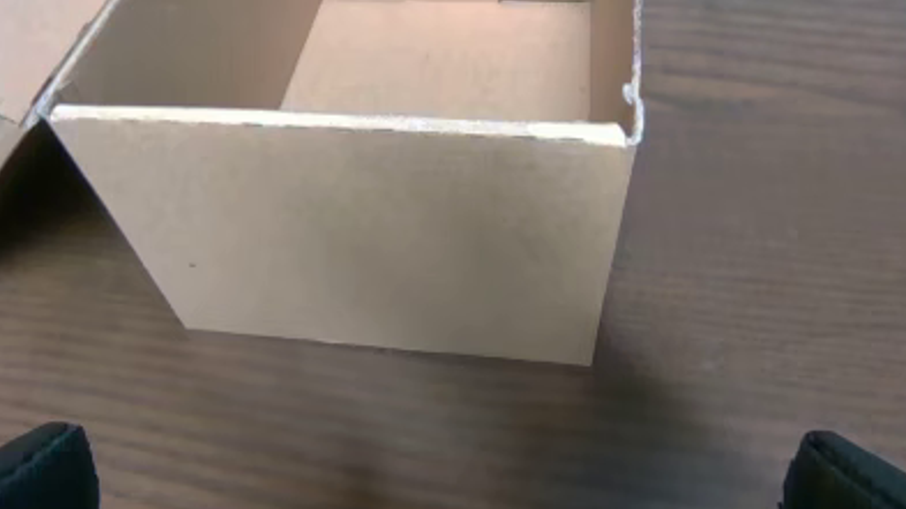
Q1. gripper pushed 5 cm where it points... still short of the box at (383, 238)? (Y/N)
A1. Y

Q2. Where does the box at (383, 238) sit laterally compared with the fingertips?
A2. Should be 1.2 cm left.

